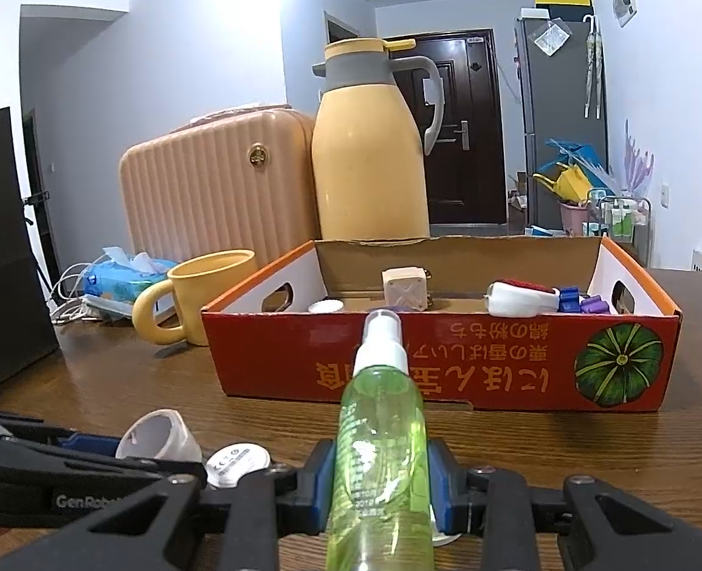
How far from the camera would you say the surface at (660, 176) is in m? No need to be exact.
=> 1.5 metres
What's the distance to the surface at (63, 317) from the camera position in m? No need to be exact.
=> 0.6 metres
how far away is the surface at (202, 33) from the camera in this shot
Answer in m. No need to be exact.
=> 2.7 metres
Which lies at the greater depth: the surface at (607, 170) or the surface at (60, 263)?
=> the surface at (60, 263)
